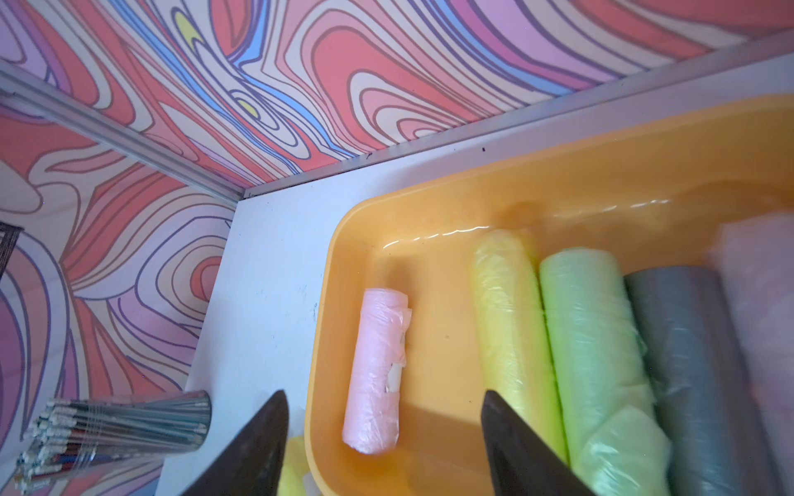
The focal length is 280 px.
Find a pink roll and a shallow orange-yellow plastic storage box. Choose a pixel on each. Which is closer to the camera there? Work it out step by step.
Pink roll: at (370, 431), depth: about 24.8 cm
Shallow orange-yellow plastic storage box: at (638, 191), depth: about 21.1 cm
Comparison: 21.1 < 24.8
Closer to the camera: shallow orange-yellow plastic storage box
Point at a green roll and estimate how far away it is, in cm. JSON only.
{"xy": [618, 445], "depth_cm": 15.4}
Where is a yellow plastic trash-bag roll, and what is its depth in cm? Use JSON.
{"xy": [517, 367], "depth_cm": 19.6}
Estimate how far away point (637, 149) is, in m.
0.184
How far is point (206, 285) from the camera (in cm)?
61.0
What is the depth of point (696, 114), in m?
0.163
